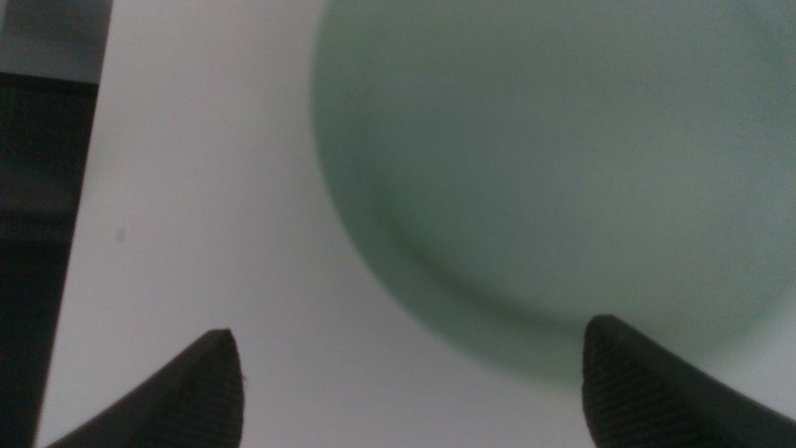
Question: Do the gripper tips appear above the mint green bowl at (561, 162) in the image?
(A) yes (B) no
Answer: (B)

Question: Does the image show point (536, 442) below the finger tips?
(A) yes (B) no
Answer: (A)

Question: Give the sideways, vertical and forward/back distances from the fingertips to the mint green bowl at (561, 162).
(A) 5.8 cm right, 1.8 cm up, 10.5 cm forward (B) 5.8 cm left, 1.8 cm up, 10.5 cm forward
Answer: (A)

